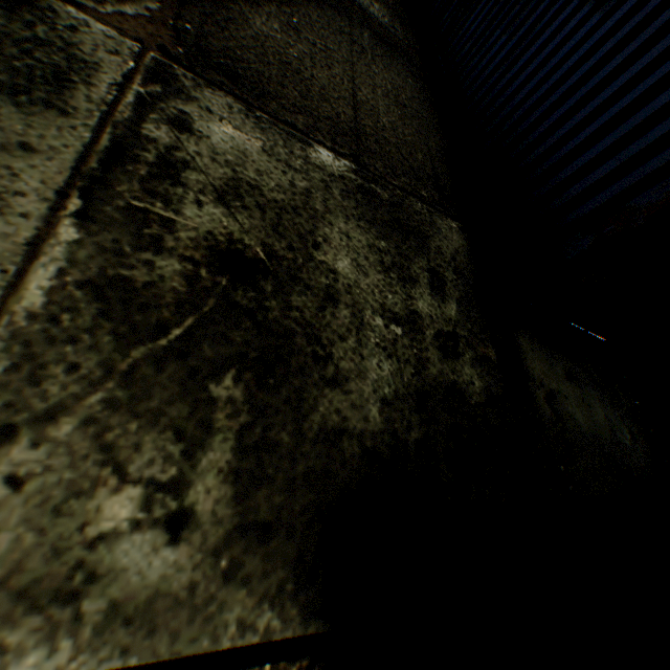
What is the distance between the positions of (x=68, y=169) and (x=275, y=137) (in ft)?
6.09

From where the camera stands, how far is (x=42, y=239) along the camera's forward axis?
182 centimetres

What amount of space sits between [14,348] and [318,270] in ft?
6.37

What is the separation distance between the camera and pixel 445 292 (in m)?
3.68

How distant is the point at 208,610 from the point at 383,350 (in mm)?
1973

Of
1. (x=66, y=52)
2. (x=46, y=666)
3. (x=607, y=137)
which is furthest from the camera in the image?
(x=607, y=137)

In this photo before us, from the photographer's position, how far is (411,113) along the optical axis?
543cm

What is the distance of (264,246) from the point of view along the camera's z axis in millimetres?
2613

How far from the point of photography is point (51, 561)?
4.39ft

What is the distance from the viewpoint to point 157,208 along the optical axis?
7.43 ft

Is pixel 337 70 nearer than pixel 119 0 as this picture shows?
No

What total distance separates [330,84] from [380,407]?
14.0 ft

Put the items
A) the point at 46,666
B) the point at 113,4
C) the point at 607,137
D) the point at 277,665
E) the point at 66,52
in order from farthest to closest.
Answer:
the point at 607,137, the point at 113,4, the point at 66,52, the point at 277,665, the point at 46,666

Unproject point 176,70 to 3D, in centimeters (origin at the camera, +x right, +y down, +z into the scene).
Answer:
(-140, -233, 295)

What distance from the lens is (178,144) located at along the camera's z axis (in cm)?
260

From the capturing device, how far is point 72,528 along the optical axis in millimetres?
1410

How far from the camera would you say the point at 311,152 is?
3492mm

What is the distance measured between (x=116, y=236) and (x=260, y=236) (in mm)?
967

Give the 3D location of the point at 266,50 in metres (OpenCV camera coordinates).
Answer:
(-0.80, -3.30, 3.89)

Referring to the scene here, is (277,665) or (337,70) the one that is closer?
(277,665)

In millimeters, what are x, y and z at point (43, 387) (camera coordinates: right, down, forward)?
(-1353, 245, 1555)

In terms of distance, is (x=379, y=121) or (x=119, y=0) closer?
(x=119, y=0)

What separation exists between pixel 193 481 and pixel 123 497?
30cm
